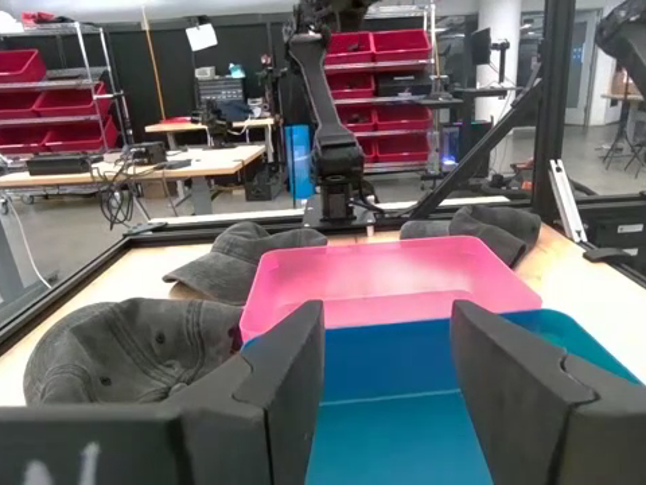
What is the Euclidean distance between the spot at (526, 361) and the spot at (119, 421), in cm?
6.1 cm
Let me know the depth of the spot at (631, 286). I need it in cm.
50.6 cm
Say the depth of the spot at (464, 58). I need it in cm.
360.5 cm
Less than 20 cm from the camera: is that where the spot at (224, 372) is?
yep
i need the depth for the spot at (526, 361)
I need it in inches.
2.8 in
